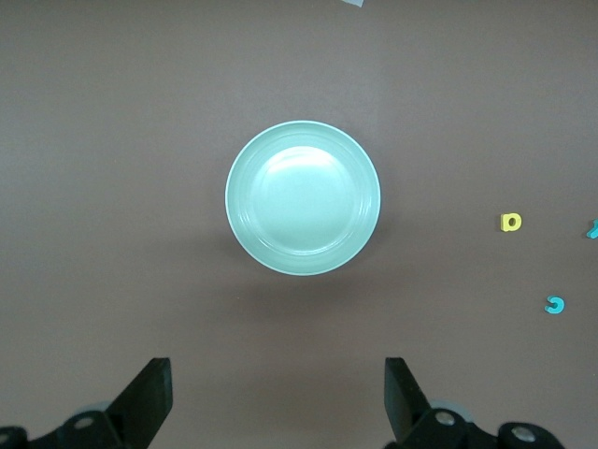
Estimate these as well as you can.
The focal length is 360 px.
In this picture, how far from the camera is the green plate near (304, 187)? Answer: 0.479 m.
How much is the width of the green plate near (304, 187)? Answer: 0.197 m.
